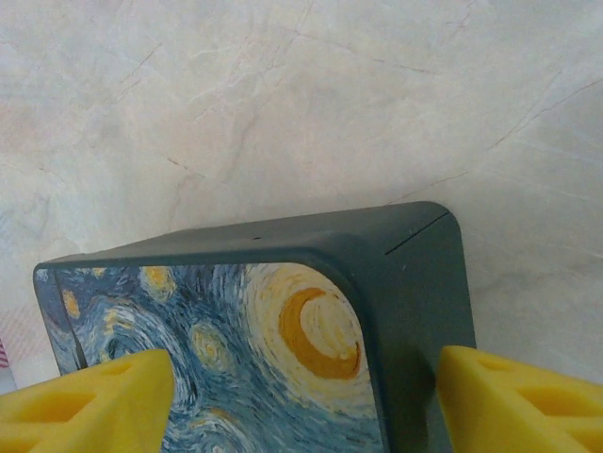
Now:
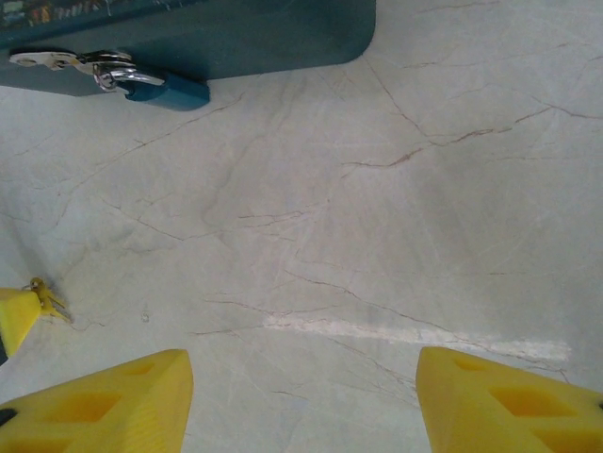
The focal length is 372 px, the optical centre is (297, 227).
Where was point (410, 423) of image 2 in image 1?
out of view
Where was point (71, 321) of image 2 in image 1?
out of view
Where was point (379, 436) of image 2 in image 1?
out of view
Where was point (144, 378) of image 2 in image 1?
on the gripper
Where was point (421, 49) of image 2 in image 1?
out of view
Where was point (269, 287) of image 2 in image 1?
out of view
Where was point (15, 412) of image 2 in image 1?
on the gripper
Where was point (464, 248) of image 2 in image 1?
out of view
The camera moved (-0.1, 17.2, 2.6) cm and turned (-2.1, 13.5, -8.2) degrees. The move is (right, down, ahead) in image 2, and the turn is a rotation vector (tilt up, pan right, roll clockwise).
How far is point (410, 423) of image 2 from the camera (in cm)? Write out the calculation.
Match in image 1: out of view, so can't triangulate
Estimated depth: about 15.0 cm
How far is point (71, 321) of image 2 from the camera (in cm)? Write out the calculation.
Match in image 1: out of view, so can't triangulate
Estimated depth: about 23.4 cm
